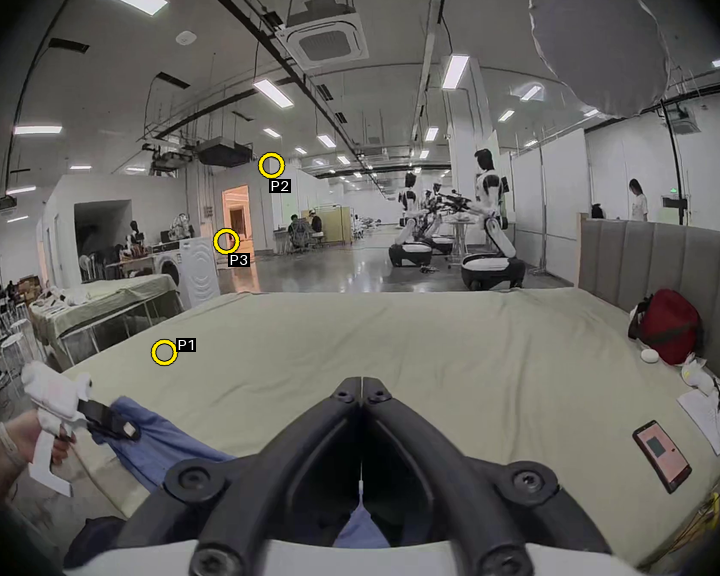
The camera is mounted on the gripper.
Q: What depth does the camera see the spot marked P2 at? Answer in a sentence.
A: The camera sees the spot marked P2 at a depth of 6.54 m.
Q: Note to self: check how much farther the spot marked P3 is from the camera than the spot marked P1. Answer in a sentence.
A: Taking the spot marked P1 as the reference, the spot marked P3 is farther away by 6.69 m.
